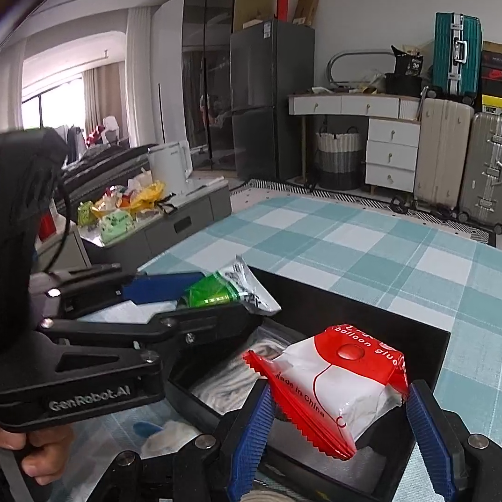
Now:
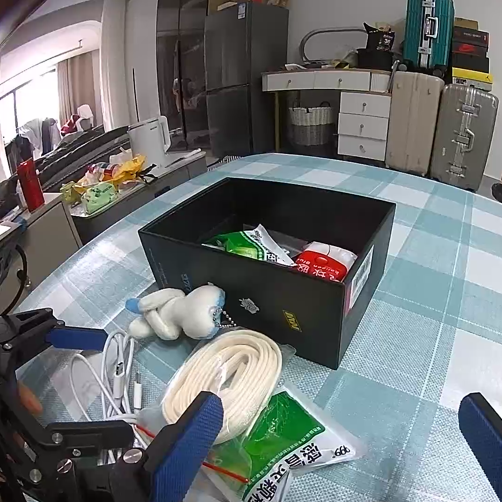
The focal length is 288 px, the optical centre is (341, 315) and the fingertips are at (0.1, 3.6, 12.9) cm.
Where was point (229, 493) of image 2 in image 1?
out of view
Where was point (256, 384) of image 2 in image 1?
out of view
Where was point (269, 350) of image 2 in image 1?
out of view
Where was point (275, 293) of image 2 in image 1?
[305, 471]
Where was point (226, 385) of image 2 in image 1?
out of view
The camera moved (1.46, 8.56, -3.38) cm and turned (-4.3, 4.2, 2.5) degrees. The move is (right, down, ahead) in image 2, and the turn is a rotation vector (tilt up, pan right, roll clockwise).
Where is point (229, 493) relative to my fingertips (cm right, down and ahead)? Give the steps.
Same point in image 1: out of view, so can't triangulate
Depth ~ 11.9 cm
Right of the camera ~ -5.8 cm
Down from the camera ~ 9.1 cm
Offset = (right, down, depth) - fingertips = (-5.8, 9.1, 11.9) - (0.1, 3.6, 12.9) = (-5.9, 5.5, -1.0) cm
Between the fingers? no
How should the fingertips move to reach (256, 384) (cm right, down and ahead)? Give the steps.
Same point in image 1: out of view, so can't triangulate
Depth ~ 15.6 cm
Right of the camera ~ -4.9 cm
Down from the camera ~ 3.9 cm
Offset = (right, down, depth) - fingertips = (-4.9, 3.9, 15.6) - (0.1, 3.6, 12.9) = (-5.0, 0.3, 2.7) cm
Between the fingers? no
